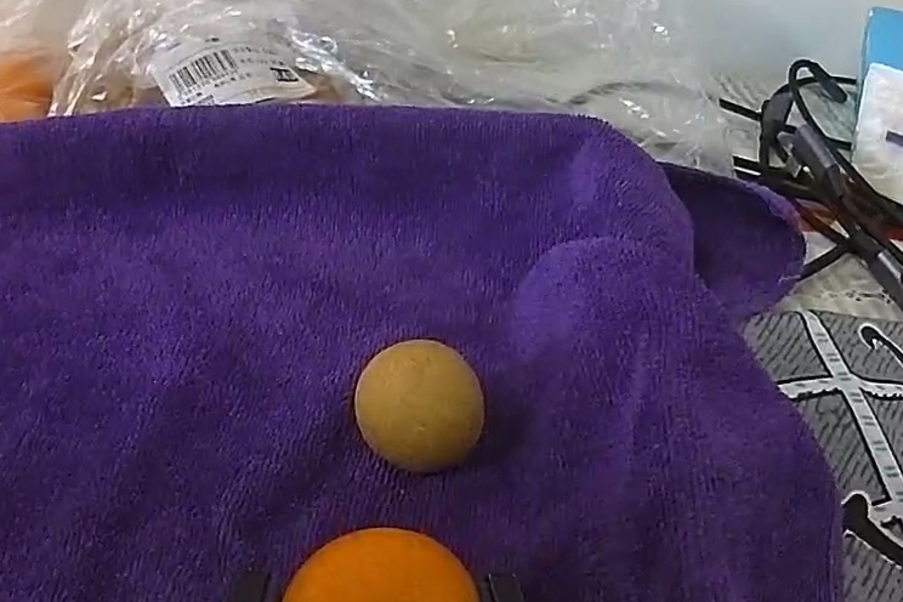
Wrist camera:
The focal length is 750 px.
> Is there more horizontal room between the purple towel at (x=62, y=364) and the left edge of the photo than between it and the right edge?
no
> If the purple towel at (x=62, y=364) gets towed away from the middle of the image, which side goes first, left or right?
left
